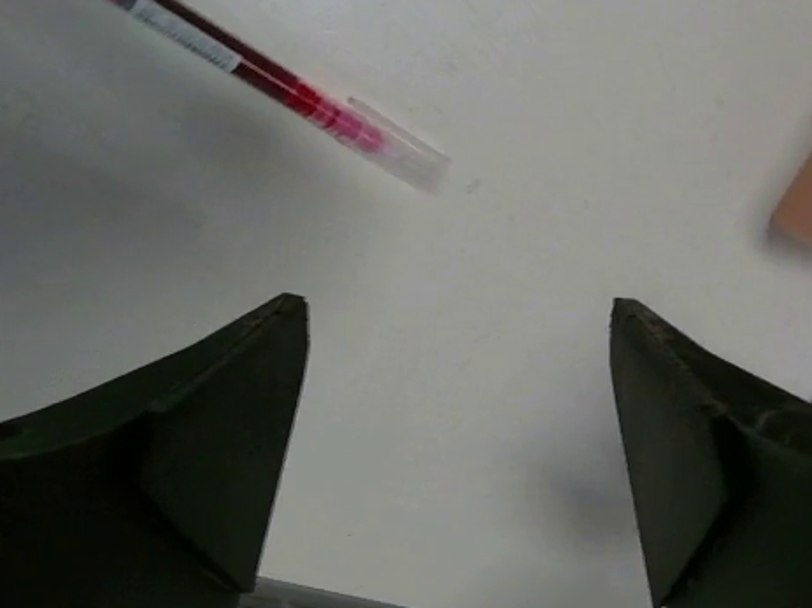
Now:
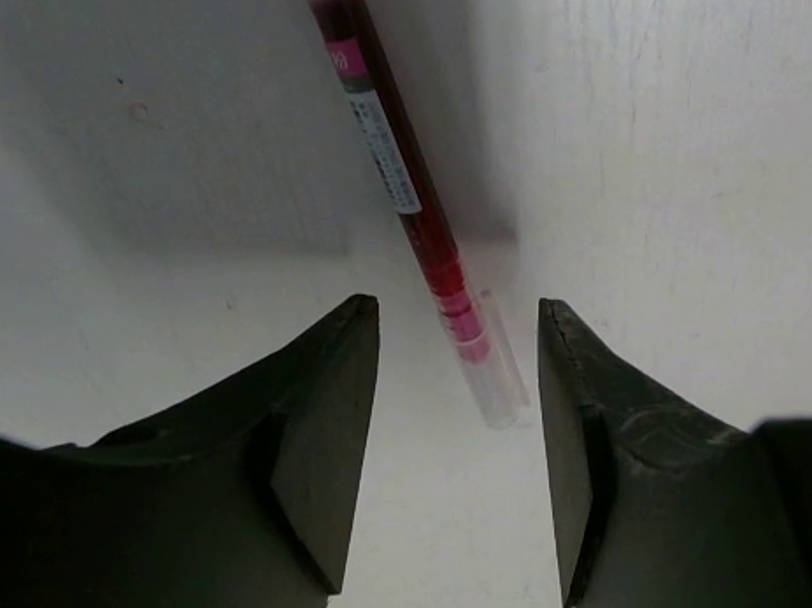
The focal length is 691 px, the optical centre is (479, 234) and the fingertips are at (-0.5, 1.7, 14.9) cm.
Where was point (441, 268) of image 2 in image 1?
[291, 94]
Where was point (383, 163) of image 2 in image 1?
[192, 42]
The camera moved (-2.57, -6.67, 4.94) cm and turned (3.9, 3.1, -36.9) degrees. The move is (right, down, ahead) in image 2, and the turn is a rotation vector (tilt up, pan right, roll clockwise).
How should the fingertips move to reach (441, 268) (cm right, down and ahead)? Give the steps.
In image 1: (291, 94)
Lens distortion: small
With the camera's turn undone = (291, 94) rotated by (-3.9, -3.1, 36.9) degrees = (364, 42)
Disparity in y = 42 - 268 = -226 px
Pixels from centre = 42 - 234 = -192 px
Depth = (focal length * move down - pixels from centre * move ahead) / disparity = (691 * (-6.67) - (-192) * 4.94) / (-226) = (-4608.97 - (-948.48)) / (-226) = -3660.49 / (-226) = 16.2 cm
Right of the camera = (x - centre x) * depth / focal length = (441 - 479) * 16.2 / 691 = -0.9 cm
Down from the camera = (y - centre y) * depth / focal length = (268 - 234) * 16.2 / 691 = 0.8 cm
Offset = (right, down, depth) - fingertips = (-0.9, 0.8, 16.2) - (-0.5, 1.7, 14.9) = (-0.4, -0.9, 1.3) cm
Between the fingers? maybe
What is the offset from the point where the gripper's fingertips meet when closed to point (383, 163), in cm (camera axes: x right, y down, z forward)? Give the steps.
In image 1: (192, 42)
Lens distortion: small
With the camera's turn undone = (192, 42) rotated by (-3.9, -3.1, 36.9) degrees = (316, -58)
Disparity in y = -58 - 163 = -221 px
Pixels from centre = -58 - 234 = -292 px
Depth = (focal length * move down - pixels from centre * move ahead) / disparity = (691 * (-6.67) - (-292) * 4.94) / (-221) = (-4608.97 - (-1442.48)) / (-221) = -3166.49 / (-221) = 14.3 cm
Right of the camera = (x - centre x) * depth / focal length = (383 - 479) * 14.3 / 691 = -2.0 cm
Down from the camera = (y - centre y) * depth / focal length = (163 - 234) * 14.3 / 691 = -1.5 cm
Offset = (right, down, depth) - fingertips = (-2.0, -1.5, 14.3) - (-0.5, 1.7, 14.9) = (-1.5, -3.2, -0.6) cm
Between the fingers? no
